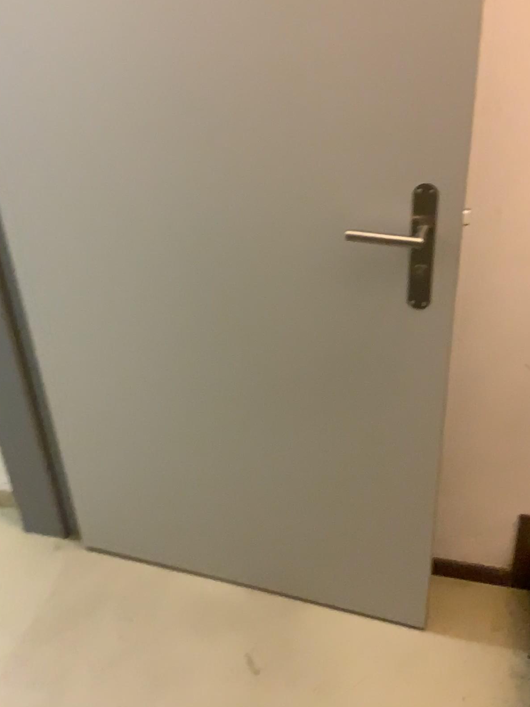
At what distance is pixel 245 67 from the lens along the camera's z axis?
1.14 metres

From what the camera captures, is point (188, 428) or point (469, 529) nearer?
point (188, 428)

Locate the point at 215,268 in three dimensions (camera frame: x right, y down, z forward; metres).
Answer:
(-0.10, -0.16, 1.38)

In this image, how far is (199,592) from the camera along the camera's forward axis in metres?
1.84

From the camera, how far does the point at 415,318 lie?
129 centimetres

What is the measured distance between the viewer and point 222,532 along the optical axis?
1777 millimetres

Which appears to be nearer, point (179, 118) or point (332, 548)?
point (179, 118)

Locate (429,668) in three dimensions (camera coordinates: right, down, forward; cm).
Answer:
(37, 70, 163)

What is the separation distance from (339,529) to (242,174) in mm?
844

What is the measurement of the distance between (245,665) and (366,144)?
3.89 ft

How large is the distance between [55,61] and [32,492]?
116 centimetres

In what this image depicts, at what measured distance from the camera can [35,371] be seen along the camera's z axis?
5.66 feet

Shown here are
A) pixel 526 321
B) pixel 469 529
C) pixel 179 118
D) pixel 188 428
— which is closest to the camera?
pixel 179 118

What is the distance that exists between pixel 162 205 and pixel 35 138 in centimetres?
28

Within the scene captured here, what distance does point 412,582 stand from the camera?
1.69 meters

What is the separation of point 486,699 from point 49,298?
1.28m

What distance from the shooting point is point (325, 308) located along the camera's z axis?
4.39ft

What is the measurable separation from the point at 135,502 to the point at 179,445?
0.85ft

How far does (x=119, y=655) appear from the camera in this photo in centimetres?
170

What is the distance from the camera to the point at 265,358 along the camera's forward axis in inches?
57.0

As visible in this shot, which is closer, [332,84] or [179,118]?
[332,84]

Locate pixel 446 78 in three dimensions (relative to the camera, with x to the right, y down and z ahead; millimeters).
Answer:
(272, -414, 1050)

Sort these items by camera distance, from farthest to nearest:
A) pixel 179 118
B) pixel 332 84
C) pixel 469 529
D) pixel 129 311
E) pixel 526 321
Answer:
pixel 469 529 > pixel 129 311 > pixel 526 321 > pixel 179 118 > pixel 332 84
